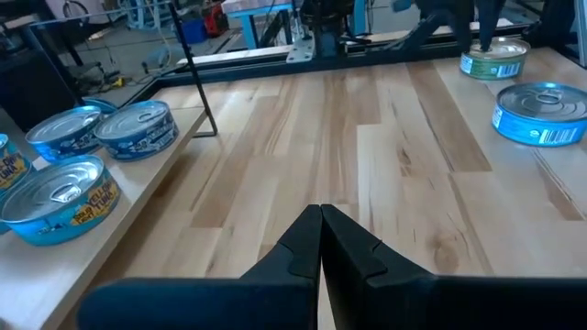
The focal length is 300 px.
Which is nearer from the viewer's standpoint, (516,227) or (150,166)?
(516,227)

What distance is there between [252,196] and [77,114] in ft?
0.863

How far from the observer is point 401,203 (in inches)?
11.11

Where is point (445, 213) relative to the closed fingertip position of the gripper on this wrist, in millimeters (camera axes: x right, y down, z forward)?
(124, 21, 155)

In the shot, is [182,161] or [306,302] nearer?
[306,302]

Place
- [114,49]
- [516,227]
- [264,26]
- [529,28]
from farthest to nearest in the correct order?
[114,49] → [264,26] → [529,28] → [516,227]

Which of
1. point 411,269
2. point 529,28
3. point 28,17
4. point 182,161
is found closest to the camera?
point 411,269

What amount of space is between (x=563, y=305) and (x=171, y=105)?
0.597 m

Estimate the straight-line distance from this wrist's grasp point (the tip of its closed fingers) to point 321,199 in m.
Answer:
0.195

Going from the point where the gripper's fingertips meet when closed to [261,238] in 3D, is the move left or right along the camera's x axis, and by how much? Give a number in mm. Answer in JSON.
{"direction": "left", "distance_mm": 41}

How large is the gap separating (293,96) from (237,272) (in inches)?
12.95

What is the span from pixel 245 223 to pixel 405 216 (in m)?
0.153

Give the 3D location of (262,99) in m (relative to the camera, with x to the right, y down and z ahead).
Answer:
(-0.056, -0.118, 0.514)

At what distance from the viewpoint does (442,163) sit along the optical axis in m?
0.316

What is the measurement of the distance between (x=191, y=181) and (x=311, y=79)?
0.304 m

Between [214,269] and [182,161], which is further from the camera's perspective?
[182,161]

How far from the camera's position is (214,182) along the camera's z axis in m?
0.353

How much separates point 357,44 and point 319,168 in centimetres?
35.0

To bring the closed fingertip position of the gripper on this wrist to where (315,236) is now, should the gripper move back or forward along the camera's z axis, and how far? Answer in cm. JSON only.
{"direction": "back", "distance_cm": 3.1}

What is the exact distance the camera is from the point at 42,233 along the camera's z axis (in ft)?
0.782

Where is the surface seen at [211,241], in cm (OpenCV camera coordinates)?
(-8.0, 7.0, 28.3)

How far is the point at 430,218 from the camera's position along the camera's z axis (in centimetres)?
26.3

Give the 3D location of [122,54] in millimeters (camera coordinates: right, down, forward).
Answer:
(-2080, -1364, 3542)

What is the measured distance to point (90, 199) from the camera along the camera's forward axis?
250 mm

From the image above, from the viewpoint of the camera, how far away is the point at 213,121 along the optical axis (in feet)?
1.414

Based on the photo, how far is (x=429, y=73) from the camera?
19.25 inches

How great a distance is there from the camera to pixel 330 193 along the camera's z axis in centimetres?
30.8
